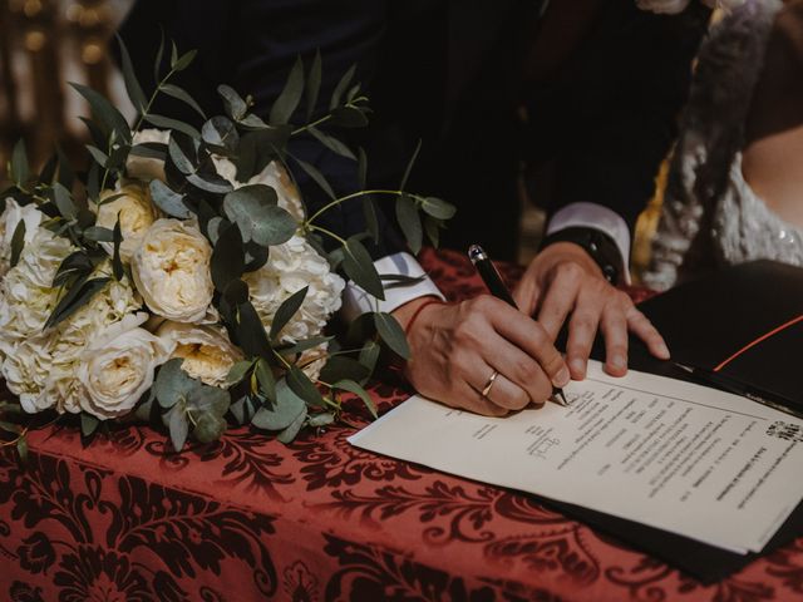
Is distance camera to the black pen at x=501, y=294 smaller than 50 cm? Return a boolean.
false
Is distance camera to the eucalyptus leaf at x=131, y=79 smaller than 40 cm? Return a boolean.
false
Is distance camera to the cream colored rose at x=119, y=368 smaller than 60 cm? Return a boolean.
false
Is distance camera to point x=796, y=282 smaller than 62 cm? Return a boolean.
false
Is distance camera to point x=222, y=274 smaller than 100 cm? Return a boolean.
true
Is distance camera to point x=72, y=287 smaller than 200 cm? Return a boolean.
true
